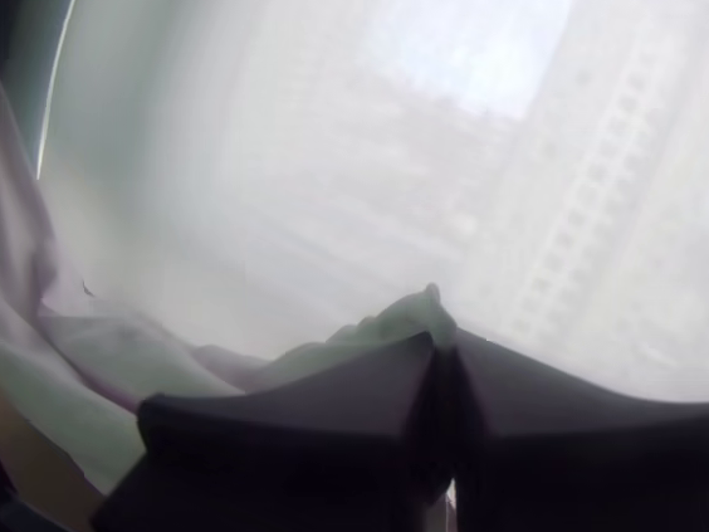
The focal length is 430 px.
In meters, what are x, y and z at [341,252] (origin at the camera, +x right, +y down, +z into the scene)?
(-0.020, -0.020, 0.638)

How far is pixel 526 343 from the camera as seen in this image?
1.875 ft

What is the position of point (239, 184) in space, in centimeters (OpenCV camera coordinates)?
(-19.1, -12.8, 68.0)

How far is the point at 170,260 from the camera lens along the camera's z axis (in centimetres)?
79.0

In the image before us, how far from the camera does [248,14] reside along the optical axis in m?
0.604

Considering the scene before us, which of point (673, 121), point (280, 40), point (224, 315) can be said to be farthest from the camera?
point (224, 315)

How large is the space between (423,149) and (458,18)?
18.6cm

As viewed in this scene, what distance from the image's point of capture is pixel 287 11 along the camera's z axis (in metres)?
0.579

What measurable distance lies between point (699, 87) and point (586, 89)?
0.162 m

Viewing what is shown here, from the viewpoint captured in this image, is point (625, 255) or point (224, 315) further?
point (224, 315)

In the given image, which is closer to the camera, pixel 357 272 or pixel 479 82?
pixel 479 82

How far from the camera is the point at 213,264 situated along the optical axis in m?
0.745

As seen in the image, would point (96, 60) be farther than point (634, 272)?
Yes

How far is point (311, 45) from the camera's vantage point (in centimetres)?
57.7

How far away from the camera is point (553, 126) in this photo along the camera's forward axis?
0.482 meters

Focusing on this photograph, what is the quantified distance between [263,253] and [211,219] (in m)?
0.120

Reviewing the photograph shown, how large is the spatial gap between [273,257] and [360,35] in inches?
14.22

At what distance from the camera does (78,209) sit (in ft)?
2.964

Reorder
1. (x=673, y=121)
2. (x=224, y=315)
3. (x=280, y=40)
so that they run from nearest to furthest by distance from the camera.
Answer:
(x=673, y=121), (x=280, y=40), (x=224, y=315)

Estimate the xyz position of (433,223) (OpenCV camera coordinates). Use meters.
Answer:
(0.105, -0.058, 0.574)

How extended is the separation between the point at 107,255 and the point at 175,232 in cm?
26.7

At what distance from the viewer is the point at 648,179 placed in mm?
450

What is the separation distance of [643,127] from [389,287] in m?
0.416
